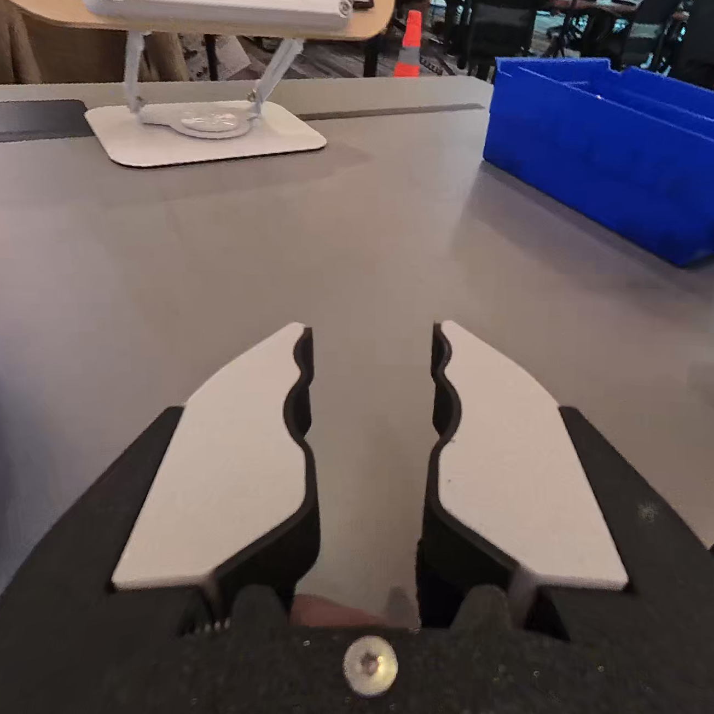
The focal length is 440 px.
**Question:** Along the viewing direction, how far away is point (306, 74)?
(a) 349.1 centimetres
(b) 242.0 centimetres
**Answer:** (a) 349.1 centimetres

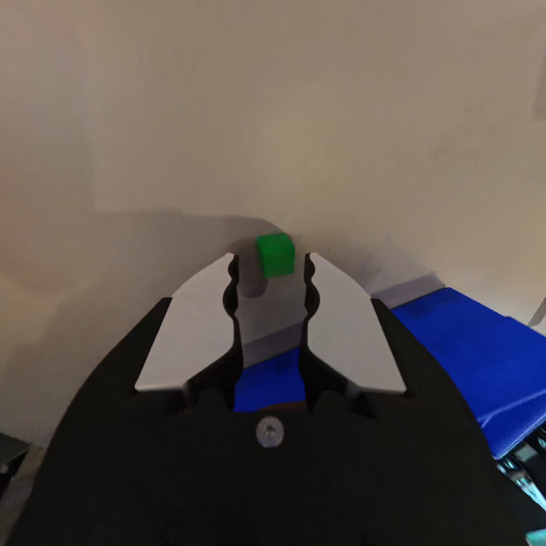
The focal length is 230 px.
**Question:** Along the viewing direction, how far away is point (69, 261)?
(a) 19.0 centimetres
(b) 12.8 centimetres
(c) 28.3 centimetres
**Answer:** (b) 12.8 centimetres

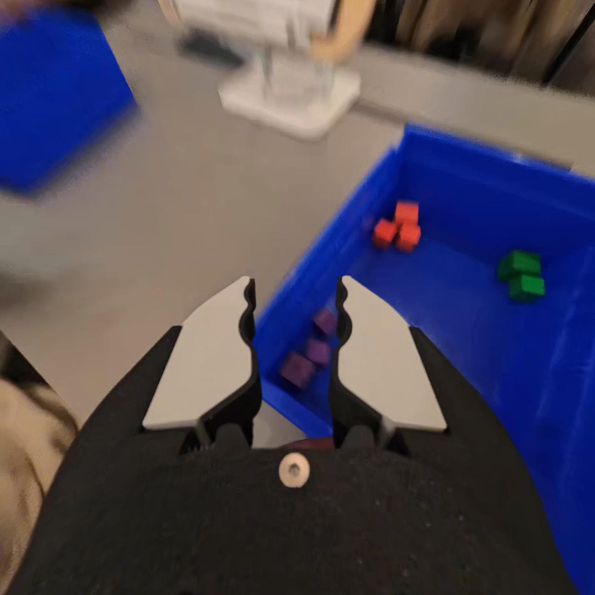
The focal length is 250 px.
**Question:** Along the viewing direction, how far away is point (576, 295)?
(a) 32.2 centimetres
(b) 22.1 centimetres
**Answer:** (b) 22.1 centimetres

